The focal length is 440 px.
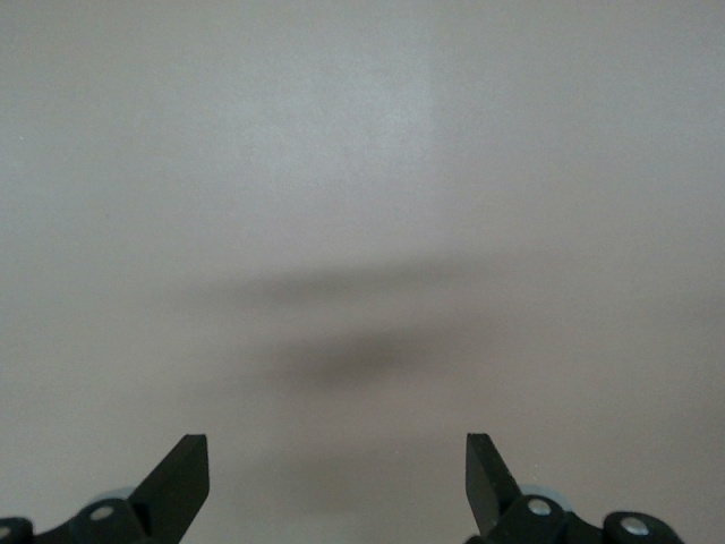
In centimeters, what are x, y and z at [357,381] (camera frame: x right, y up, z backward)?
(-0.9, -10.9, -46.0)

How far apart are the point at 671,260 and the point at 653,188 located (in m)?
0.077

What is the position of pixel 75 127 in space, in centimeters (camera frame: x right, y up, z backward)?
(-27.2, 14.0, -40.7)

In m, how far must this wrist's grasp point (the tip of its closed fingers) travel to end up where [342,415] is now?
0.314

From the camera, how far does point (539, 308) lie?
452 millimetres

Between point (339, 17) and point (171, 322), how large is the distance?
334 millimetres

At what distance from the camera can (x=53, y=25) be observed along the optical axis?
0.391 meters

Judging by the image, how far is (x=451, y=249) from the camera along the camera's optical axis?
1.439 ft

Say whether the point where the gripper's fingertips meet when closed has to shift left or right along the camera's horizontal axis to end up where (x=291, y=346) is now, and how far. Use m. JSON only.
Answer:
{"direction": "left", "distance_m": 0.066}

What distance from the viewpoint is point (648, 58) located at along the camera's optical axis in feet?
1.349

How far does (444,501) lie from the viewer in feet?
1.605

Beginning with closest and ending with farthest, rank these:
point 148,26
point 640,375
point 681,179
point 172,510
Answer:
1. point 172,510
2. point 148,26
3. point 681,179
4. point 640,375

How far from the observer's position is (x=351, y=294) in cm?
44.3

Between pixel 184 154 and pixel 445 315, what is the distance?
30.0cm

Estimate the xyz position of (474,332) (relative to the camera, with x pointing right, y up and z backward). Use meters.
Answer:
(0.112, -0.058, -0.455)

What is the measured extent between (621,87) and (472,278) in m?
0.229

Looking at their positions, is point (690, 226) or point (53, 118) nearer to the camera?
point (53, 118)

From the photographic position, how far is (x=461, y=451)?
47.8 centimetres

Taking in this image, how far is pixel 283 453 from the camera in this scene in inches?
18.60

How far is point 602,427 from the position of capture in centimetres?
47.9

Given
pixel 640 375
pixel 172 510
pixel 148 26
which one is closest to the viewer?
pixel 172 510

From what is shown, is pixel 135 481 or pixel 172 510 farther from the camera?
pixel 135 481

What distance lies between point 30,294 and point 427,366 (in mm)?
407

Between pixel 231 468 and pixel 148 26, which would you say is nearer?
pixel 148 26

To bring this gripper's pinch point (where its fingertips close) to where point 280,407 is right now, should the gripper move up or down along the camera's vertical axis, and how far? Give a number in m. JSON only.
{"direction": "down", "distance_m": 0.076}

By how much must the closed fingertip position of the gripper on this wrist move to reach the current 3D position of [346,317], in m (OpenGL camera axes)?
(-0.010, 0.021, -0.284)

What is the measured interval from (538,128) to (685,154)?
0.495 feet
